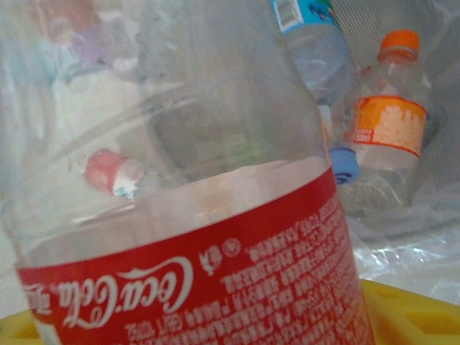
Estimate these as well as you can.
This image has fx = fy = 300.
[request] If a reach ended at the orange-label bottle seen at (389, 121) instead of the blue-label bottle seen at (313, 45), which way must the arm go to fix it, right or left?
[reply] left
[request] If someone at the camera is told to take the rightmost of the two, which do they pick, the orange-label bottle seen at (389, 121) or the blue-label bottle seen at (313, 45)?
[reply] the orange-label bottle
